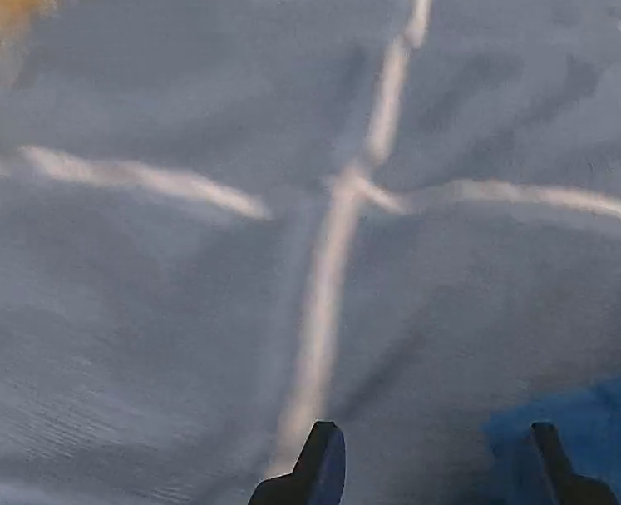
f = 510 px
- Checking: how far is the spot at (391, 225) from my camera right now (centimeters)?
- It's 20.8 centimeters away.
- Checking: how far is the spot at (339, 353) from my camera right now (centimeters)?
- It's 18.0 centimeters away.
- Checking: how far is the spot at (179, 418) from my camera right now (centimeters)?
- It's 17.0 centimeters away.
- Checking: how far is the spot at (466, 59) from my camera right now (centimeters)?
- It's 29.9 centimeters away.
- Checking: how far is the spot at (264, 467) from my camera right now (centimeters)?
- It's 15.9 centimeters away.
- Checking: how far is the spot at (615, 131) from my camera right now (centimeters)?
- It's 24.1 centimeters away.
